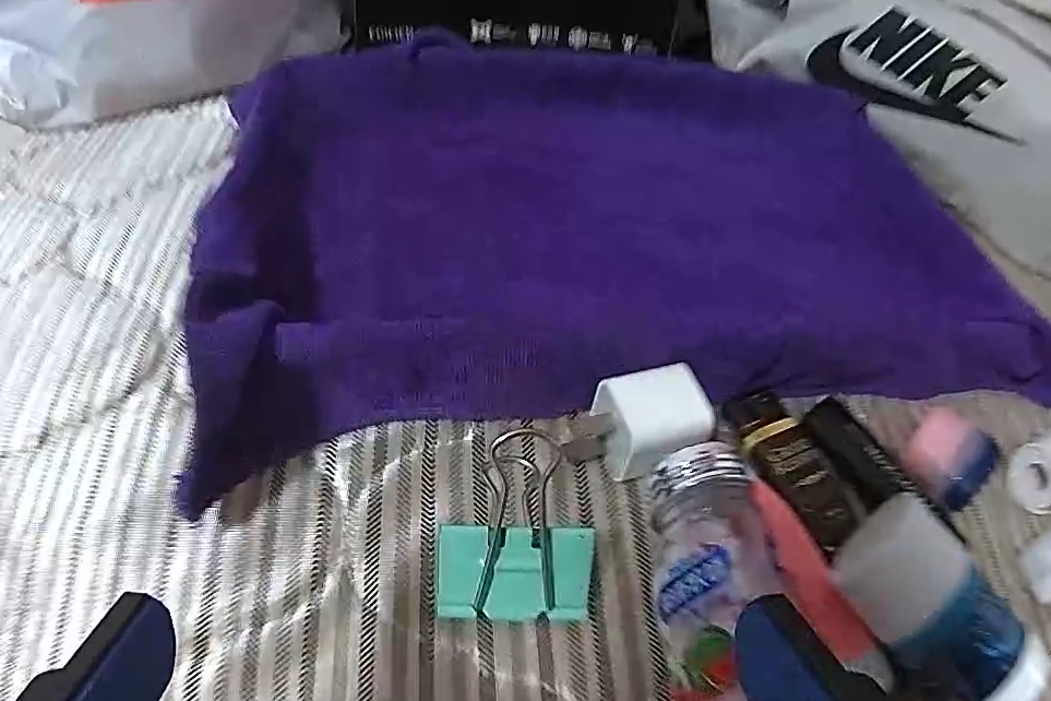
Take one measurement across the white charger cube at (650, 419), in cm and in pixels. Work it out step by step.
Physical size ≈ 3.5 cm
Endpoints: (604, 434), (710, 402)
Size in pixels = √((710 - 604)² + (434 - 402)²) = 111 px
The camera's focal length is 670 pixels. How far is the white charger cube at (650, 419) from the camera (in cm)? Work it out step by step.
Depth = focal length × physical size / size in pixels = 670 × 3.5 / 111 = 21.1 cm
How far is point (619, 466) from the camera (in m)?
0.205
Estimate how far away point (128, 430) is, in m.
0.221
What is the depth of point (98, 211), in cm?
30.0
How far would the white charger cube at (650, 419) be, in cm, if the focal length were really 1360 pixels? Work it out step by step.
Depth = focal length × physical size / size in pixels = 1360 × 3.5 / 111 = 42.9 cm
